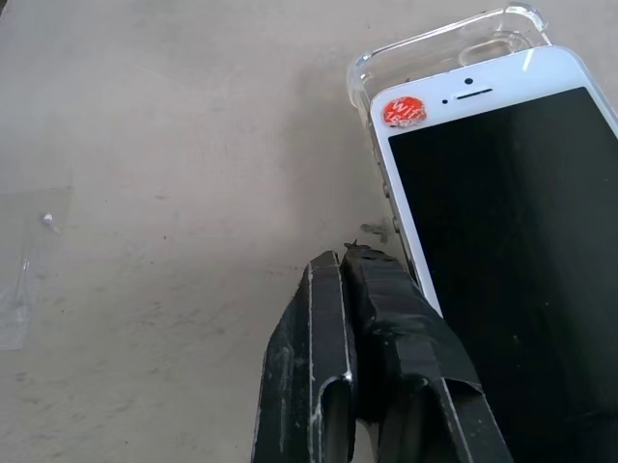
**I want to know how far the red sticker is from the camera. Give it in mm.**
104

**I'd like to know the width of the red sticker. Give it in mm.**
11

**What's the 3D distance the red sticker located at [404, 111] to the phone located at [526, 304] in mm?**
57

**What is the distance between the camera and the phone in mm?**
84

